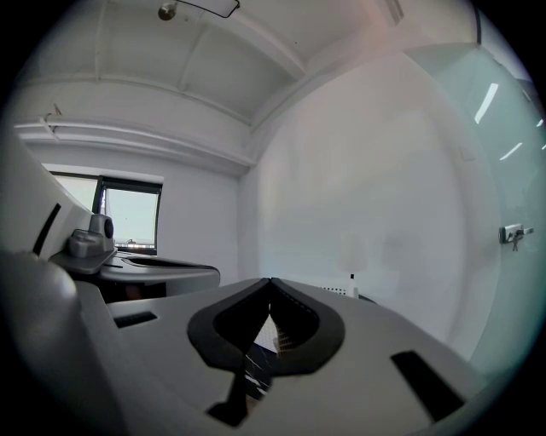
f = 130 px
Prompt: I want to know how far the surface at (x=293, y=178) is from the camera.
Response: About 1129 millimeters

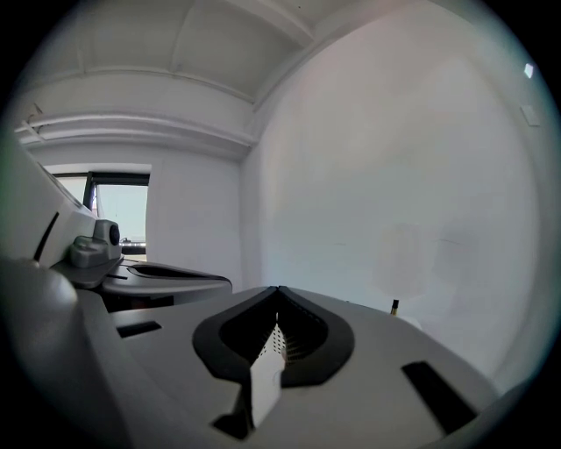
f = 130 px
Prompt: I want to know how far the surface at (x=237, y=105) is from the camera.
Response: About 1564 millimeters

